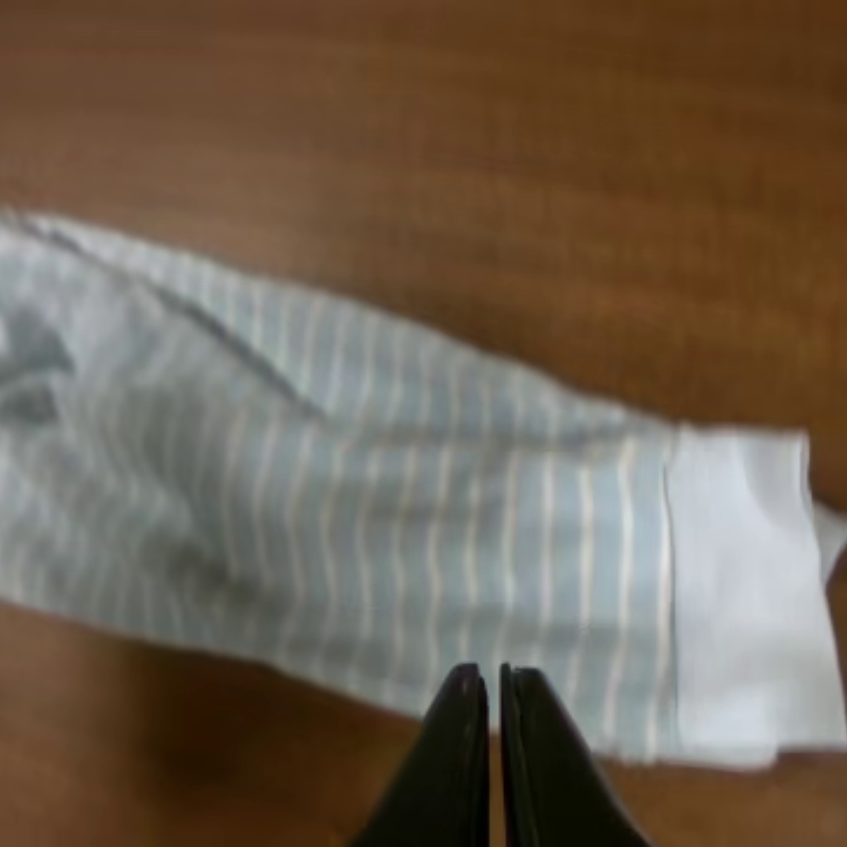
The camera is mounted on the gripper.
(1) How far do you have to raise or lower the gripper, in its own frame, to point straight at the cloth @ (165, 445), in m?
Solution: Move 0.030 meters down.
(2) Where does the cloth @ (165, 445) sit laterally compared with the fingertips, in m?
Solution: Roughly 0.104 meters to the left.
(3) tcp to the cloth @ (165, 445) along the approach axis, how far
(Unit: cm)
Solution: It's 13.2 centimeters.
